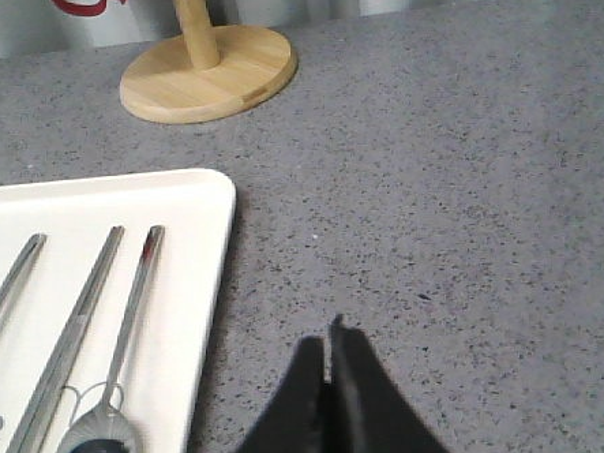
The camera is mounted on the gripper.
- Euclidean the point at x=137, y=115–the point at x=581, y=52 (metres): 0.35
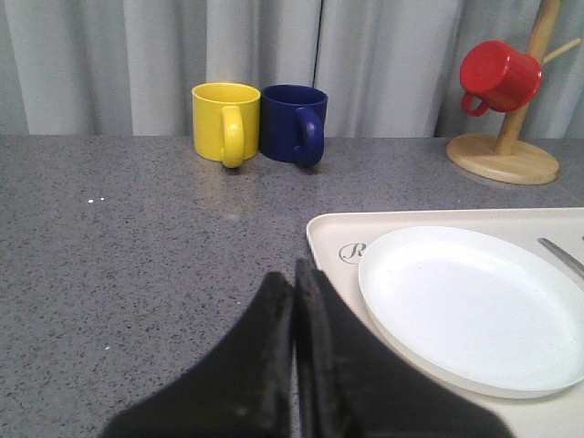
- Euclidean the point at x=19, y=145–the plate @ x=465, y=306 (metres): 0.57
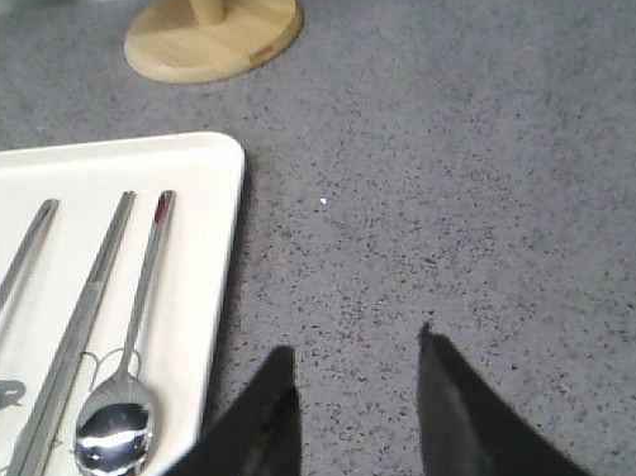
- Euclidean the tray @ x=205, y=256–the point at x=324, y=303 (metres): 0.08
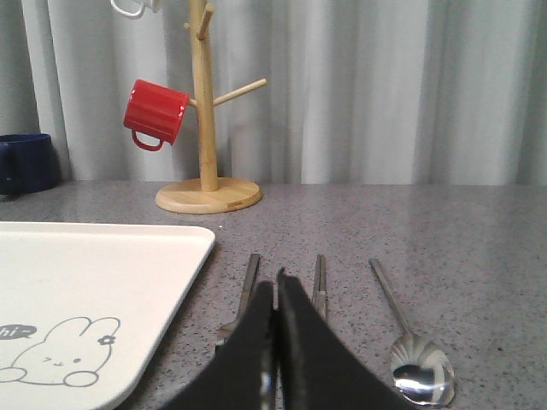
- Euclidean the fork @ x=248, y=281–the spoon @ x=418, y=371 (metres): 0.16
